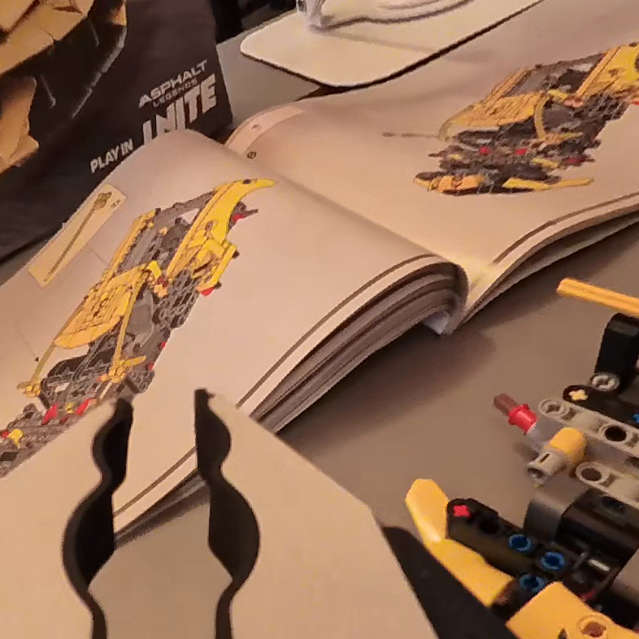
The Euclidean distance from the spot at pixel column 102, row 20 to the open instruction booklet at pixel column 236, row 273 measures 19.2 cm.
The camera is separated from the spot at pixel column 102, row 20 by 36.8 cm.
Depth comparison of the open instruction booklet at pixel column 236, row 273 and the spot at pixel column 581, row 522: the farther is the open instruction booklet at pixel column 236, row 273.
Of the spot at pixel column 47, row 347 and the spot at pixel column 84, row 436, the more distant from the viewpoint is the spot at pixel column 47, row 347.
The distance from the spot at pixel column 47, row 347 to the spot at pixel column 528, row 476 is 20.4 cm.
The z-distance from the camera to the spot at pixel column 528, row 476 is 21.0 cm.
